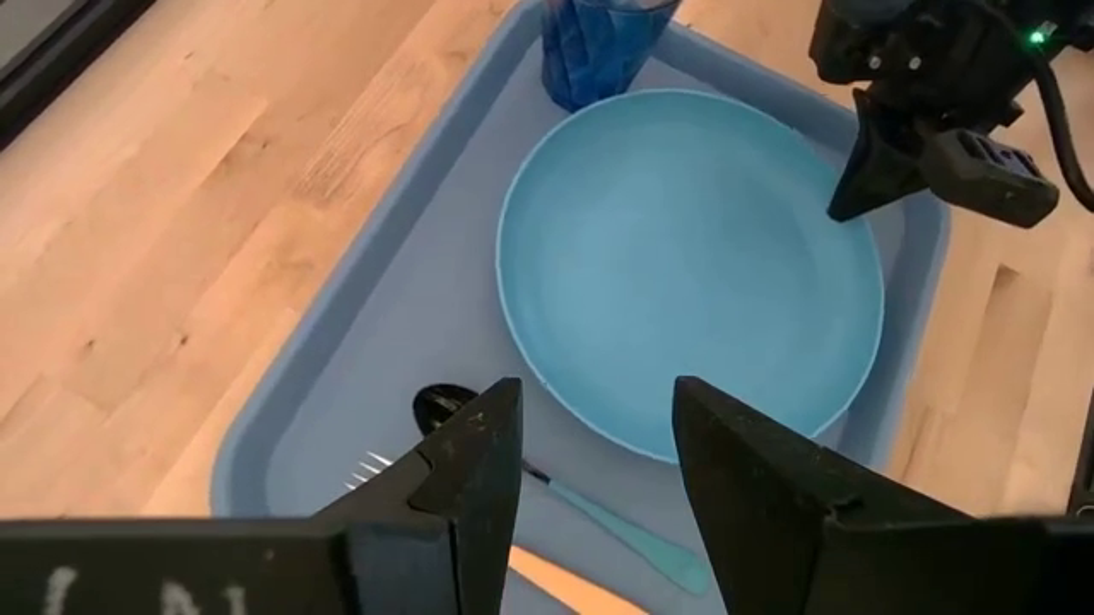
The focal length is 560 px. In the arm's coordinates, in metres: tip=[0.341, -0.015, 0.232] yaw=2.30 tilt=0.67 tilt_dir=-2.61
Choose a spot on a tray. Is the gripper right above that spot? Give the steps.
Tray: pixel (400, 330)
Where the gripper would land: (510, 462)
Error right in the picture ≈ -0.069 m
Error up in the picture ≈ 0.079 m
Picture right, in the arm's axes = (cos(yaw), sin(yaw)) = (cos(2.30), sin(2.30)) = (-0.666, 0.746)
Picture up, in the arm's axes = (-sin(yaw), cos(yaw)) = (-0.746, -0.666)
Move = error right × picture right + error up × picture up = -0.069 × (-0.666, 0.746) + 0.079 × (-0.746, -0.666) = (-0.013, -0.104) m
New position = tip + move = (0.341, -0.015) + (-0.013, -0.104) = (0.328, -0.119) m
Length of the move = √((-0.013)² + (-0.104)²) = 0.105 m
Lined up (within 0.02 m)? 0.105 ≥ 0.02, so no
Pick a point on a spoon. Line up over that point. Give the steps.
Spoon: pixel (441, 398)
Where the gripper would land: (510, 462)
Error right in the picture ≈ -0.041 m
Error up in the picture ≈ 0.034 m
Picture right, in the arm's axes = (cos(yaw), sin(yaw)) = (cos(2.30), sin(2.30)) = (-0.666, 0.746)
Picture up, in the arm's axes = (-sin(yaw), cos(yaw)) = (-0.746, -0.666)
Move = error right × picture right + error up × picture up = -0.041 × (-0.666, 0.746) + 0.034 × (-0.746, -0.666) = (0.002, -0.053) m
New position = tip + move = (0.341, -0.015) + (0.002, -0.053) = (0.343, -0.068) m
Length of the move = √(0.002² + (-0.053)²) = 0.053 m
Already lined up (within 0.02 m)? 0.053 ≥ 0.02, so no
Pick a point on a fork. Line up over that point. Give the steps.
Fork: pixel (568, 588)
Where the gripper would land: (510, 462)
Error right in the picture ≈ 0.033 m
Error up in the picture ≈ -0.068 m
Picture right, in the arm's axes = (cos(yaw), sin(yaw)) = (cos(2.30), sin(2.30)) = (-0.666, 0.746)
Picture up, in the arm's axes = (-sin(yaw), cos(yaw)) = (-0.746, -0.666)
Move = error right × picture right + error up × picture up = 0.033 × (-0.666, 0.746) + (-0.068) × (-0.746, -0.666) = (0.029, 0.070) m
New position = tip + move = (0.341, -0.015) + (0.029, 0.070) = (0.370, 0.055) m
Length of the move = √(0.029² + 0.070²) = 0.076 m
Already lined up (within 0.02 m)? 0.076 ≥ 0.02, so no
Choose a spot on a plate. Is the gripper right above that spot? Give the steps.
Plate: pixel (686, 272)
Where the gripper would land: (510, 462)
Error right in the picture ≈ 0.114 m
Error up in the picture ≈ 0.123 m
Picture right, in the arm's axes = (cos(yaw), sin(yaw)) = (cos(2.30), sin(2.30)) = (-0.666, 0.746)
Picture up, in the arm's axes = (-sin(yaw), cos(yaw)) = (-0.746, -0.666)
Move = error right × picture right + error up × picture up = 0.114 × (-0.666, 0.746) + 0.123 × (-0.746, -0.666) = (-0.168, 0.003) m
New position = tip + move = (0.341, -0.015) + (-0.168, 0.003) = (0.173, -0.012) m
Length of the move = √((-0.168)² + 0.003²) = 0.168 m
Lined up (within 0.02 m)? 0.168 ≥ 0.02, so no
